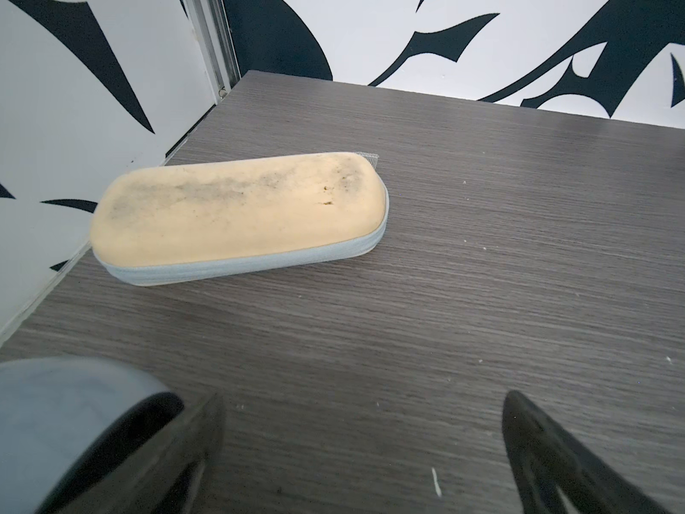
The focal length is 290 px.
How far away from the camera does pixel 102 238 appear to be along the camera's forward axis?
6.37 inches

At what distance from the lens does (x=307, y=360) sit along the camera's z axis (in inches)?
6.44

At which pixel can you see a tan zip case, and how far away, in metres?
(240, 213), 0.173 metres

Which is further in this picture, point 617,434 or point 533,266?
point 533,266

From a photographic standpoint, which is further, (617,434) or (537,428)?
(617,434)

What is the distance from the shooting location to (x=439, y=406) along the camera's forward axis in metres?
0.15

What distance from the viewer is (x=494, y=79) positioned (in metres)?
0.36

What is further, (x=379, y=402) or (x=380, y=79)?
(x=380, y=79)

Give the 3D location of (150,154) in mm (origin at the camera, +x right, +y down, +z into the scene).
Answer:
(-213, -107, 327)

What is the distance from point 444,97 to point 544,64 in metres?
0.12

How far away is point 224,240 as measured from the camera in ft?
0.56

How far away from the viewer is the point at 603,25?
0.30m

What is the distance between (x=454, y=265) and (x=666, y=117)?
397mm

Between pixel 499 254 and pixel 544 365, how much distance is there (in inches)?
3.03

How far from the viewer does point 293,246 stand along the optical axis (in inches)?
6.87

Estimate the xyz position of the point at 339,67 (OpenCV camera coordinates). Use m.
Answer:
(-0.003, -0.244, 0.388)

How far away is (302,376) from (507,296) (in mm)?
140

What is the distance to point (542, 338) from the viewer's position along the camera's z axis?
17.1 cm
